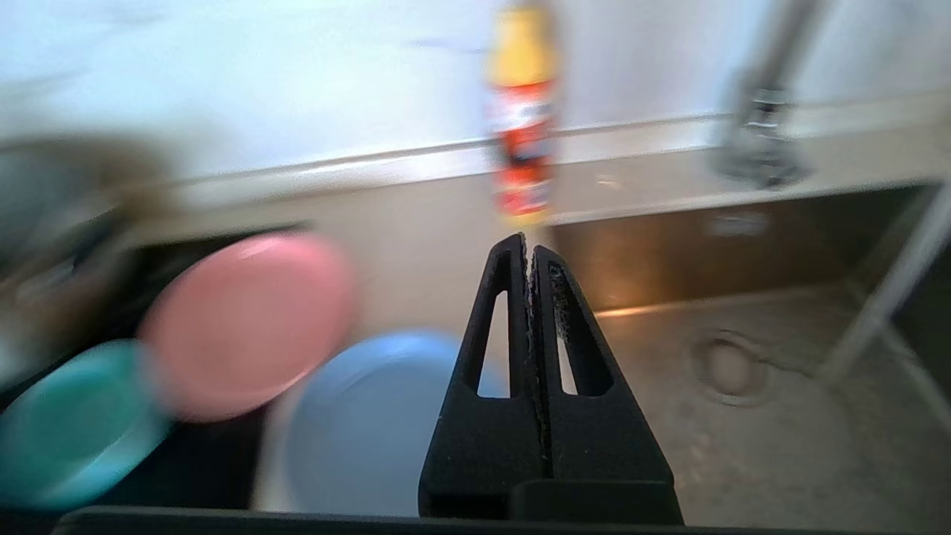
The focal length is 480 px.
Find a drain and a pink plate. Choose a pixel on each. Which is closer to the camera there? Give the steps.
Drain: at (724, 357), depth ≈ 65.6 cm
Pink plate: at (246, 324), depth ≈ 51.3 cm
Compare the depths: 51.3 < 65.6
Answer: pink plate
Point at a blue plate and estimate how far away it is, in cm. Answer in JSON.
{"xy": [84, 426], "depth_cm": 44.2}
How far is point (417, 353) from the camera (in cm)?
48.0
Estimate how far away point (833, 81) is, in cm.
59.3
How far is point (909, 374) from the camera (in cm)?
60.6
